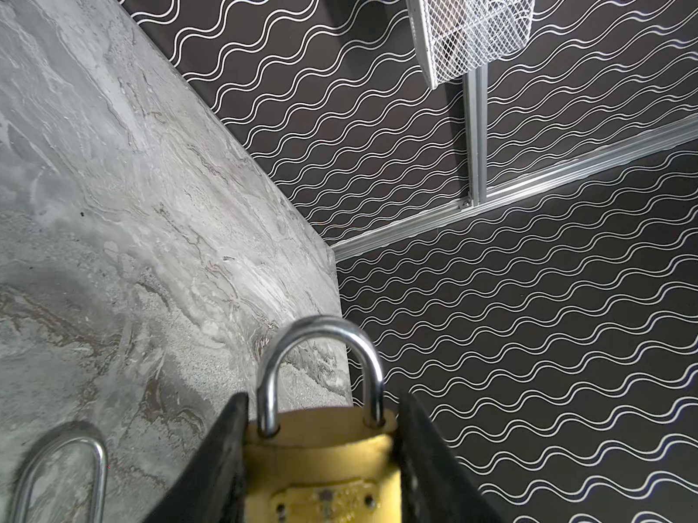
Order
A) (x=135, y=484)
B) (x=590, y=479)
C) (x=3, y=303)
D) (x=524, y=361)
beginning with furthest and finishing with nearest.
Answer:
(x=524, y=361), (x=590, y=479), (x=135, y=484), (x=3, y=303)

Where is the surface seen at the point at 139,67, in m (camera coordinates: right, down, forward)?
(-0.241, -0.208, 0.306)

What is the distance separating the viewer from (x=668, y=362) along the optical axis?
0.54 m

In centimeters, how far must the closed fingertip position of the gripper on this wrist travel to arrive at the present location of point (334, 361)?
53.8

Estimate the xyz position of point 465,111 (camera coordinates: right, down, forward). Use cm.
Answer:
(20.9, -25.6, 53.7)

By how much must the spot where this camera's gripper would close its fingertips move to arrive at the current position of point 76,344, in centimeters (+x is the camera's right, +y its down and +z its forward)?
(-18.2, 0.9, 9.6)

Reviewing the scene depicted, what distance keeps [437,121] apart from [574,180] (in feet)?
1.29

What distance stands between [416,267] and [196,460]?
752mm

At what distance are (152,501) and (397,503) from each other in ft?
0.84

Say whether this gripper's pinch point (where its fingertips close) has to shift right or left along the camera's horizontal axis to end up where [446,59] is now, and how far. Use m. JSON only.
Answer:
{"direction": "right", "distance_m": 0.119}

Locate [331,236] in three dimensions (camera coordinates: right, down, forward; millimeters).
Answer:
(-53, -69, 820)

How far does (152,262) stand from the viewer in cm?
26.5

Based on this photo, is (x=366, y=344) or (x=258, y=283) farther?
(x=258, y=283)

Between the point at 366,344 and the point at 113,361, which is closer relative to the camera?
the point at 366,344

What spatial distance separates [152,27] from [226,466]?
1.647 feet

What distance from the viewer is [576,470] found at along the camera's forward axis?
1.724 ft

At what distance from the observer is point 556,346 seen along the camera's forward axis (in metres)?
0.60

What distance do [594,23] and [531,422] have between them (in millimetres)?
632

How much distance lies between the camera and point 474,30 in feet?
1.04

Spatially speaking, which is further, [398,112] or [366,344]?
[398,112]

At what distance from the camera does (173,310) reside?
275mm

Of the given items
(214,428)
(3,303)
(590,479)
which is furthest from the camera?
(590,479)

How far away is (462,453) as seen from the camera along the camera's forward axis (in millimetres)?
590

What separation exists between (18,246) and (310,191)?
0.52 meters

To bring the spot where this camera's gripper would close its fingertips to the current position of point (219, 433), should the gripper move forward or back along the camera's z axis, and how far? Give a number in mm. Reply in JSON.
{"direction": "back", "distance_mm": 27}

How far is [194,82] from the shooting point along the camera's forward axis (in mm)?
422

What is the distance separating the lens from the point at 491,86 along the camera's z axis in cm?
53.3
